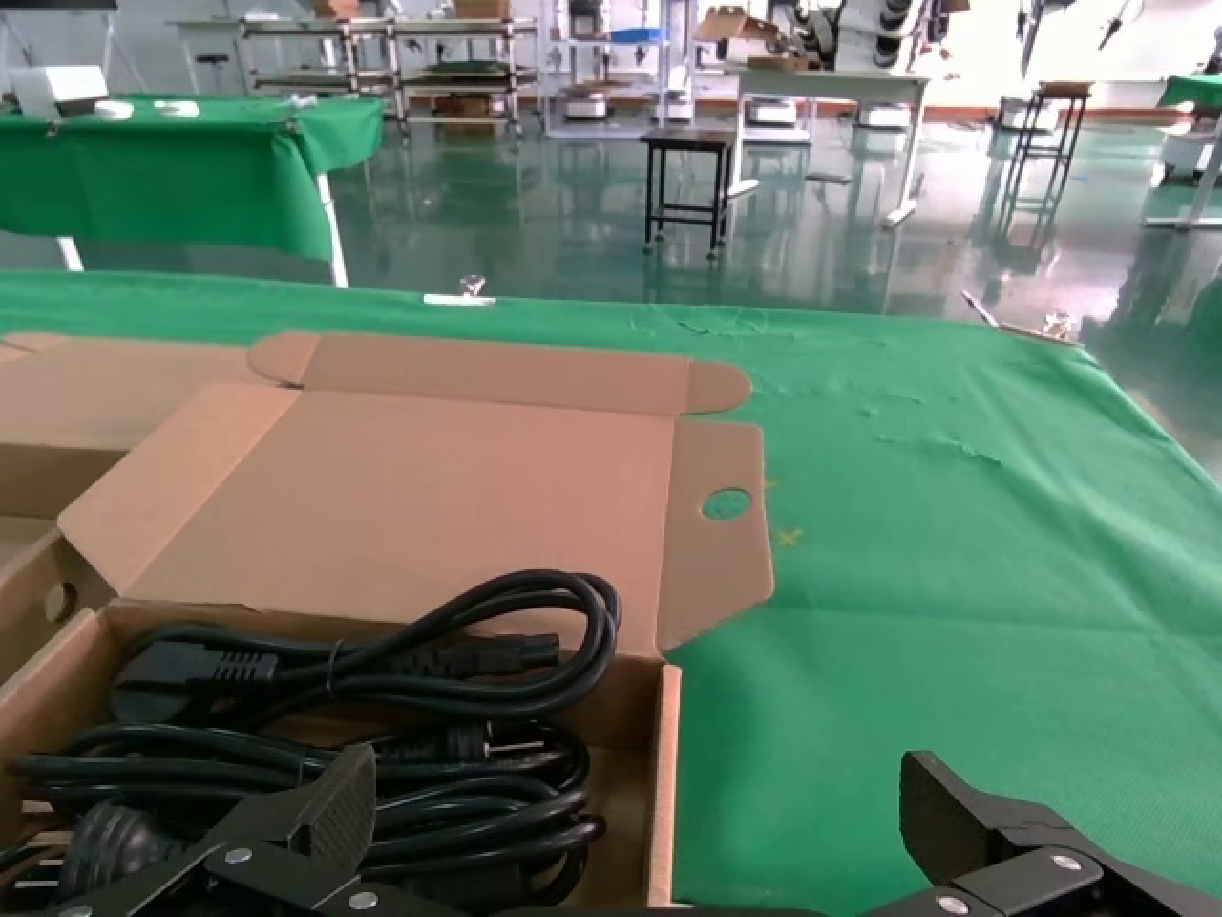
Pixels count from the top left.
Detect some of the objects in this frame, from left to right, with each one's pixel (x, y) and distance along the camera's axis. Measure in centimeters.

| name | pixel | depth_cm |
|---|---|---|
| white box | [41, 92] | 192.6 |
| brown cardboard box | [71, 409] | 47.0 |
| black power cable | [178, 673] | 27.4 |
| metal shelf rack | [344, 69] | 541.2 |
| brown cardboard box | [384, 480] | 37.8 |
| brown cardboard box | [449, 106] | 516.4 |
| metal shelf rack | [503, 37] | 477.9 |
| metal shelf rack | [560, 83] | 497.7 |
| black stool | [659, 213] | 287.7 |
| black stool | [1077, 94] | 365.4 |

